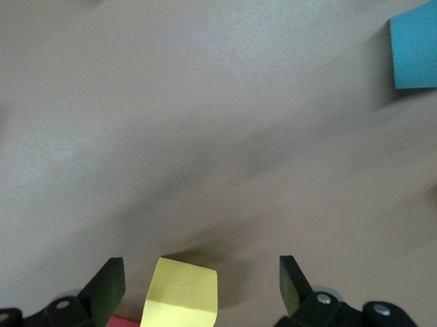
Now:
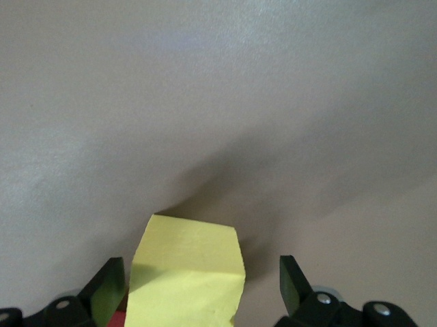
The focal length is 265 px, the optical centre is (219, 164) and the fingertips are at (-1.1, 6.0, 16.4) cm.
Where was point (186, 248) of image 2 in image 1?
[181, 289]
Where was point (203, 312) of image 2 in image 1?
out of view
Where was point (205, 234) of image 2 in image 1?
[195, 277]
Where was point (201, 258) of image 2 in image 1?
[190, 297]
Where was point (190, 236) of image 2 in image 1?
[185, 278]
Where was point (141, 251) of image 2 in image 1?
[151, 290]
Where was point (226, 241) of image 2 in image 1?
[208, 283]
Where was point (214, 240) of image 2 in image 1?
[201, 283]
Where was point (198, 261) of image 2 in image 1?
[188, 300]
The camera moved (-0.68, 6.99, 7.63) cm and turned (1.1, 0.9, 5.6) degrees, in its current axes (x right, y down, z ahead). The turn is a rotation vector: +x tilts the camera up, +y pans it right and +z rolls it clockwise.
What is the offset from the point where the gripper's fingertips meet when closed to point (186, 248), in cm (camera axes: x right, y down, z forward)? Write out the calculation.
In image 1: (181, 289)
Lens distortion: small
Corrected for the turn = (181, 289) rotated by (-1.1, -0.9, -5.6) degrees = (189, 299)
Parallax in y = 299 − 248 = 51 px
Pixels from centre = 299 − 164 = 135 px
Depth = (focal length × move down − pixels from centre × move ahead) ÷ parallax = (265 × 6.99 − 135 × 7.63) ÷ 51 = (1852.35 − 1030.05) ÷ 51 = 822.3 ÷ 51 = 16.1 cm
Right of the camera = (x − centre x) × depth ÷ focal length = (186 − 219) × 16.1 ÷ 265 = -2.0 cm
Down from the camera = (y − centre y) × depth ÷ focal length = (248 − 164) × 16.1 ÷ 265 = 5.1 cm
From the fingertips = (right, down, depth) − fingertips = (-2.0, 5.1, 16.1) − (-1.1, 6.0, 16.4) = (-0.9, -0.9, -0.3) cm
Between the fingers? yes
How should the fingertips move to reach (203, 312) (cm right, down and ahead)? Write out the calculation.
In image 1: out of view, so can't triangulate
Estimated depth ≈ 14.5 cm
Right of the camera = (x − centre x) × depth ÷ focal length = (203 − 219) × 14.5 ÷ 265 = -0.9 cm
Down from the camera = (y − centre y) × depth ÷ focal length = (312 − 164) × 14.5 ÷ 265 = 8.1 cm
From the fingertips = (right, down, depth) − fingertips = (-0.9, 8.1, 14.5) − (-1.1, 6.0, 16.4) = (0.2, 2.1, -1.9) cm
Between the fingers? no
